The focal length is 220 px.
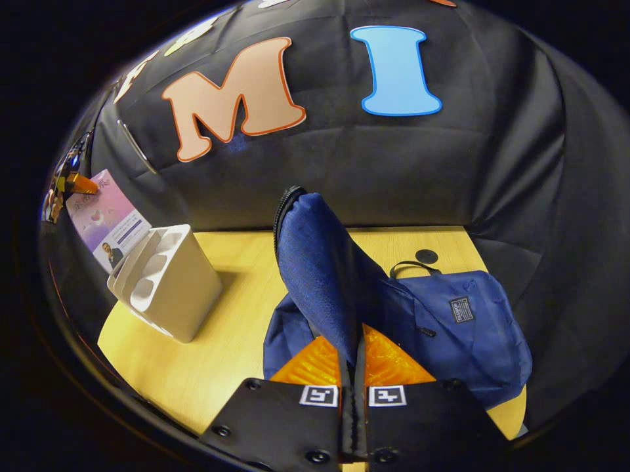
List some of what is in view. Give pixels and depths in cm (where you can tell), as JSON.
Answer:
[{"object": "white bookshelf", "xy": [169, 282]}, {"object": "book", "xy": [109, 223]}, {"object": "blue schoolbag", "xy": [454, 320], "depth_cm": 23.5}, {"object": "bench", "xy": [225, 341], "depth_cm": 34.3}]

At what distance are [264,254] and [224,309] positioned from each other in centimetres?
20.4

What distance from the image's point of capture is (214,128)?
1.382 feet

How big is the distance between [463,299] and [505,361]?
141 mm

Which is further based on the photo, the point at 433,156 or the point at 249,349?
the point at 433,156

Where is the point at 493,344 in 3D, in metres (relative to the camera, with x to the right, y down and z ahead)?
(0.233, 0.172, 0.173)

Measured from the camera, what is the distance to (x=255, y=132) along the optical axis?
1.384ft

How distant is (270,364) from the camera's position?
0.237m

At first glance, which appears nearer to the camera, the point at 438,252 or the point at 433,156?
the point at 433,156

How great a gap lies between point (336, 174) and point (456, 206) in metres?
0.312

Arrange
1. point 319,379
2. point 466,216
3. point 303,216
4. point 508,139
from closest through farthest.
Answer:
point 319,379 < point 303,216 < point 508,139 < point 466,216

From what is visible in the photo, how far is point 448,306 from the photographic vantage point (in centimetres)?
26.0

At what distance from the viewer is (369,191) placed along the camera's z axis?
0.469 m

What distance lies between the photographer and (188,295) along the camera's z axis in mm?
377

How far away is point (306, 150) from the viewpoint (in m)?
0.434

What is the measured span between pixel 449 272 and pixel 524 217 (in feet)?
0.970

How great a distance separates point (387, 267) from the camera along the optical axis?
426 millimetres

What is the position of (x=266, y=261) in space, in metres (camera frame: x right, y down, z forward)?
(-0.129, 0.073, 0.537)
